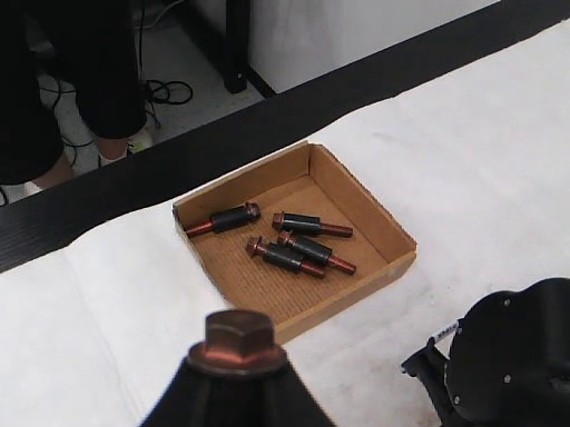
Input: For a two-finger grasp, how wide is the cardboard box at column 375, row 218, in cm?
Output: Side to side, the width of the cardboard box at column 375, row 218 is about 16.2cm.
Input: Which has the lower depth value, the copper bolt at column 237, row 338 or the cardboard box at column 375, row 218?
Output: Of the copper bolt at column 237, row 338 and the cardboard box at column 375, row 218, the shallower in depth is the copper bolt.
